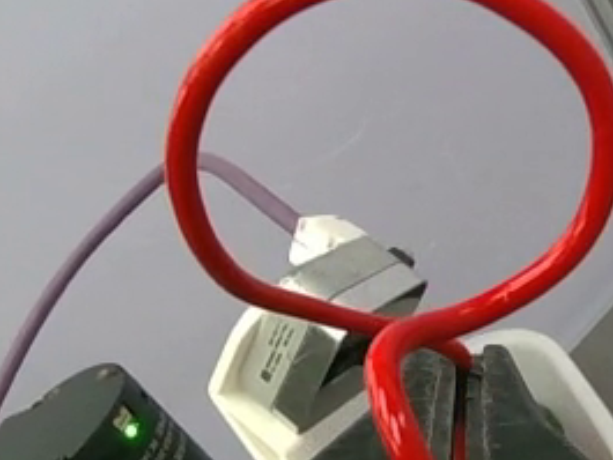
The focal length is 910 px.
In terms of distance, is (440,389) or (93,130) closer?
(440,389)

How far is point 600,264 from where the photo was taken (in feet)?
3.10

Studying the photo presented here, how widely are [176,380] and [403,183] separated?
269 mm

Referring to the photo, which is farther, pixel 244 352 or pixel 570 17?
pixel 570 17

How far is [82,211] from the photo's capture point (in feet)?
2.49

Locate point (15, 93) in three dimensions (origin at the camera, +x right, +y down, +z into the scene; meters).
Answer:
(-0.214, -0.102, 0.735)

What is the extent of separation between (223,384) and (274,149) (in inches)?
22.48

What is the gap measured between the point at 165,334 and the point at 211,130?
0.18m

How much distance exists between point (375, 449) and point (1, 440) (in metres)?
0.23

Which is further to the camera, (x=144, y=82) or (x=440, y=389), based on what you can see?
(x=144, y=82)

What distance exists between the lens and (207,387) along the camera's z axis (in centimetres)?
81.4

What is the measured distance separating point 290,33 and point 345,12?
5.5 centimetres

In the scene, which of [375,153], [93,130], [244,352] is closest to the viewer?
[244,352]

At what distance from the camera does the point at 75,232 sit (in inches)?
29.87

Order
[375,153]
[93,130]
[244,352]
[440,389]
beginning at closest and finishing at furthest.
[440,389] < [244,352] < [93,130] < [375,153]

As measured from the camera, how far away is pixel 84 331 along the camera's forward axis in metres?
0.78

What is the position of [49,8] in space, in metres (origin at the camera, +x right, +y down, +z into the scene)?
(-0.190, -0.168, 0.736)

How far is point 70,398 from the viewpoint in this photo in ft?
0.96

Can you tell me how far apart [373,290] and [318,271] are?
0.052ft

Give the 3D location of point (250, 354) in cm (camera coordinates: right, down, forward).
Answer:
(-1.4, 3.3, 24.6)

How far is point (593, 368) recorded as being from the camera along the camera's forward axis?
0.83 m

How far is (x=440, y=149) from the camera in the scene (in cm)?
86.4

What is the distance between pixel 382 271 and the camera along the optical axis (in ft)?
0.83
